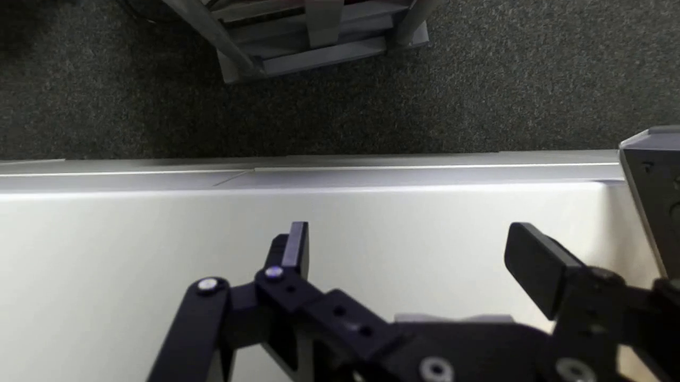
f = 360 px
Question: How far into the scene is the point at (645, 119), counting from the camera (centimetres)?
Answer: 119.9 centimetres from the camera.

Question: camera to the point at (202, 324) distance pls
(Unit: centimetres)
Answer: About 9.1 centimetres.

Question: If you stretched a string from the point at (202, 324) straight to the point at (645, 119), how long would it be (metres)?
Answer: Just about 1.556 metres.

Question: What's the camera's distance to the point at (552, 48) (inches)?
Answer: Approximately 45.3 inches.

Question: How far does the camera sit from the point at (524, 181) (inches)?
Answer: Close to 11.1 inches.

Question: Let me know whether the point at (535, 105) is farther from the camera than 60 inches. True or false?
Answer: false

